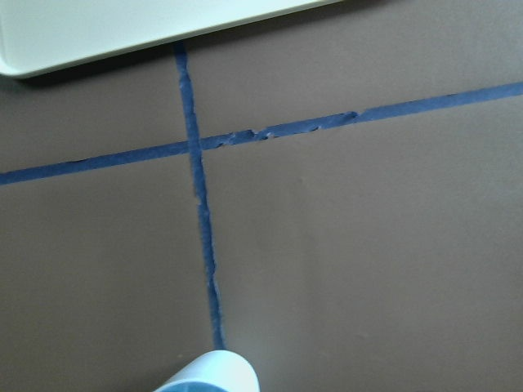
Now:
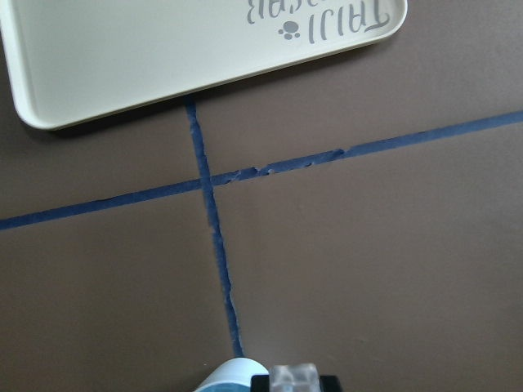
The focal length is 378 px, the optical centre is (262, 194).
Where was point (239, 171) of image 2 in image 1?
[232, 134]
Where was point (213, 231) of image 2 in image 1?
[199, 202]
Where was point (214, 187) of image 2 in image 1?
[203, 151]
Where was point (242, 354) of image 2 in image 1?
[223, 346]
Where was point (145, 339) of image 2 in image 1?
[116, 322]
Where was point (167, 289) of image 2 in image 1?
[143, 266]
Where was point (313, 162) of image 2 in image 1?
[320, 127]
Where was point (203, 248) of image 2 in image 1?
[186, 221]
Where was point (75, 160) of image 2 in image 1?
[46, 114]
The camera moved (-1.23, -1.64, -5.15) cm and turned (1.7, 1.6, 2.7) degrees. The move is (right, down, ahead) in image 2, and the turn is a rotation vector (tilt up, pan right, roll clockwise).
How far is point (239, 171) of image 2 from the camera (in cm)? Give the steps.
Match in image 1: (232, 134)
Lens distortion: small
With the camera's turn undone = (232, 134) rotated by (-1.7, -1.6, -2.7) degrees = (219, 147)
Parallax in y = 147 - 171 = -24 px
Pixels from centre = 147 - 194 = -47 px
Depth = (focal length * move down - pixels from centre * move ahead) / parallax = (378 * (-1.64) - (-47) * (-5.15)) / (-24) = (-619.92 - 242.05) / (-24) = -861.97 / (-24) = 35.9 cm
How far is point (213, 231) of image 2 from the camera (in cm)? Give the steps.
Match in image 1: (199, 202)
Lens distortion: small
With the camera's turn undone = (199, 202) rotated by (-1.7, -1.6, -2.7) degrees = (189, 217)
Parallax in x = 189 - 213 = -24 px
Pixels from centre = 189 - 262 = -73 px
Depth = (focal length * move right - pixels from centre * move ahead) / parallax = (378 * (-1.23) - (-73) * (-5.15)) / (-24) = (-464.94 - 375.95) / (-24) = -840.89 / (-24) = 35.0 cm
